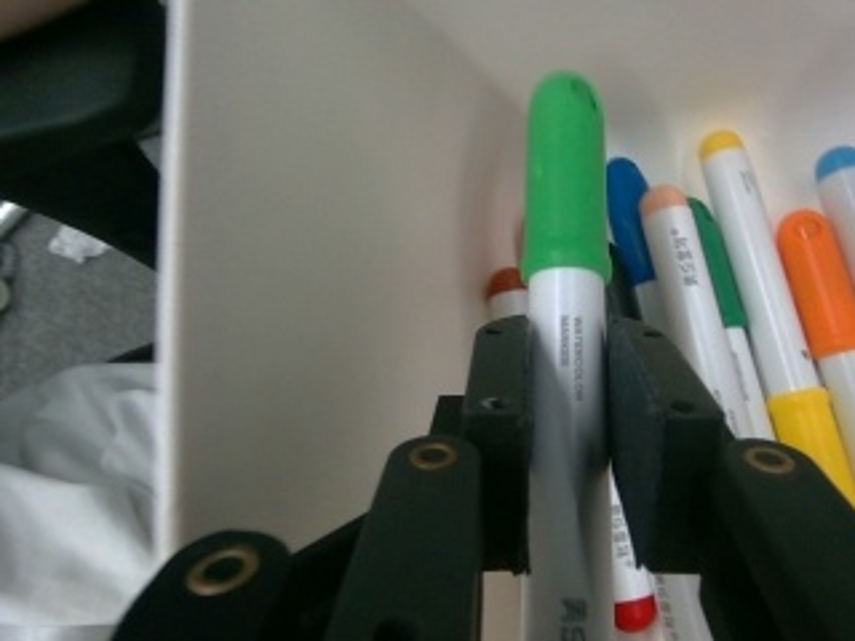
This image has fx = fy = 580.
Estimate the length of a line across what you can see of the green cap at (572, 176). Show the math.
Real size ≈ 1.5 cm
Edge pixels: (527, 176), (602, 176)
Apparent size = 602 − 527 = 75 px
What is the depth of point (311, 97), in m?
0.100
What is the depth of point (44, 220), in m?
1.179
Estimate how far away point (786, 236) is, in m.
0.178
